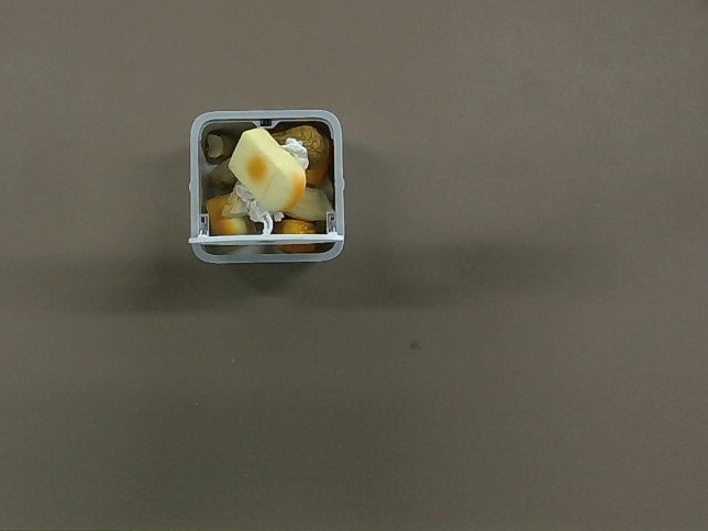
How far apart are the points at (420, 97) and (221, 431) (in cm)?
43.5
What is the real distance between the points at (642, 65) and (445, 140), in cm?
24.7
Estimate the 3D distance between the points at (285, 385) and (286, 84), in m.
0.340
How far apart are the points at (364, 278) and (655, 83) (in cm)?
40.6
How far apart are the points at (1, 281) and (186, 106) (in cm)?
28.6
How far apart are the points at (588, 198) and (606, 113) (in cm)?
9.9
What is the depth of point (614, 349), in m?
0.835
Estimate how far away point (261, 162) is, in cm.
72.4
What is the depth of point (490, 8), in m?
0.877
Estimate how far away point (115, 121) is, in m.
0.866
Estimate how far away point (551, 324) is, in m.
0.839
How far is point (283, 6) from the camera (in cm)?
88.0
